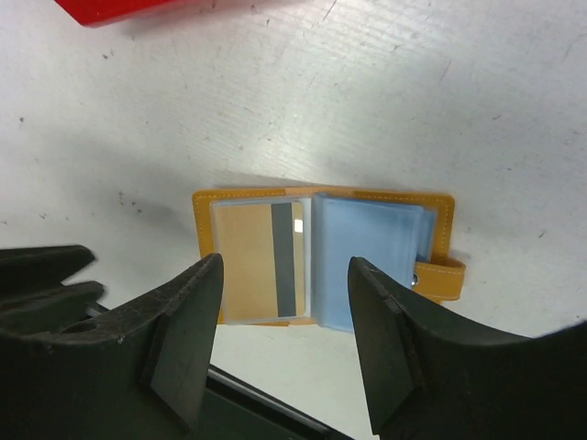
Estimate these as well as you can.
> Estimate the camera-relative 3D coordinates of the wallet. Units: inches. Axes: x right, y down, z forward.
(-0.1, 0.6, 9.2)
